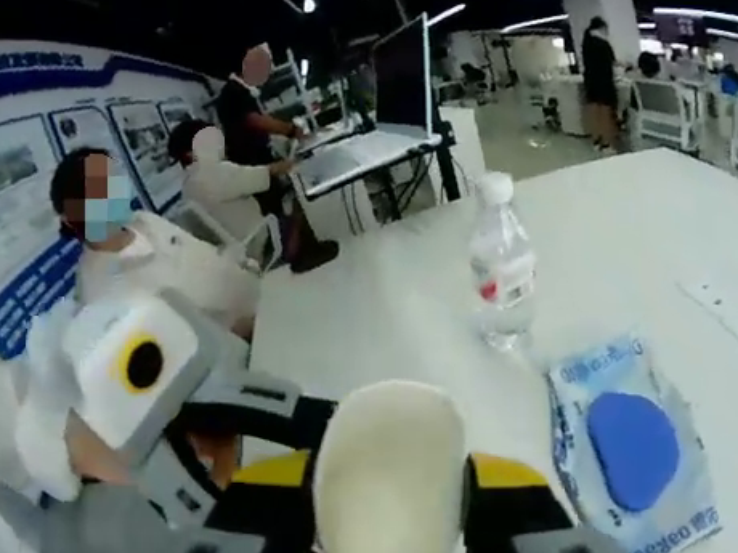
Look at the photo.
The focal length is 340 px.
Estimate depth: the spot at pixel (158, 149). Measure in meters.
2.585 meters.
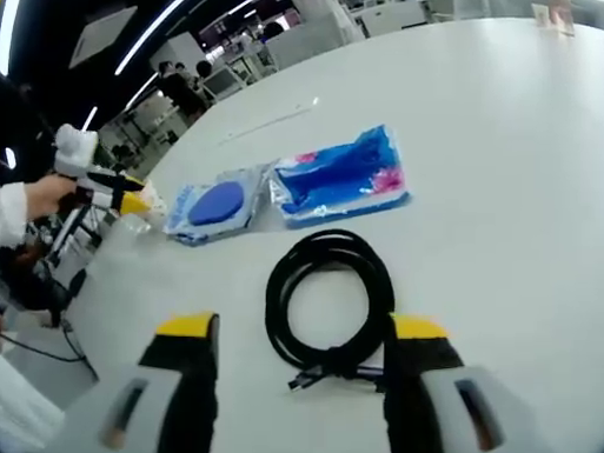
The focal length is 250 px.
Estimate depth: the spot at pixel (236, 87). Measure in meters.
2.543 meters.
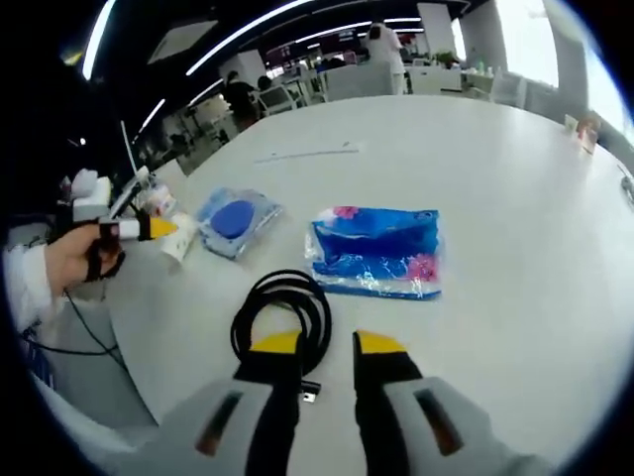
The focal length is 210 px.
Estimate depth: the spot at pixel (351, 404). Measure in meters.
0.126 meters.
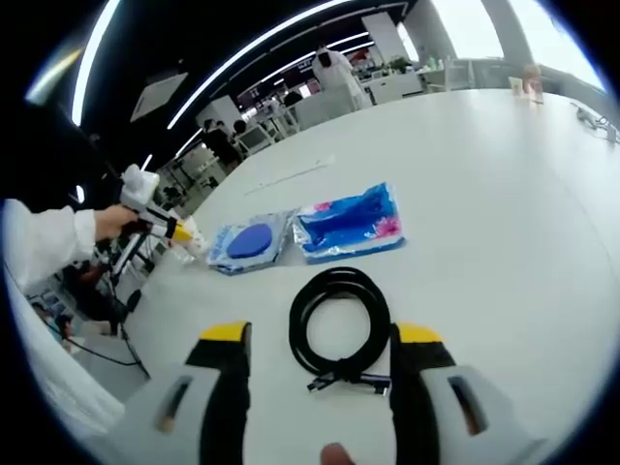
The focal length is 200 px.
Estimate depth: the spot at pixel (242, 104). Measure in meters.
2.934 meters.
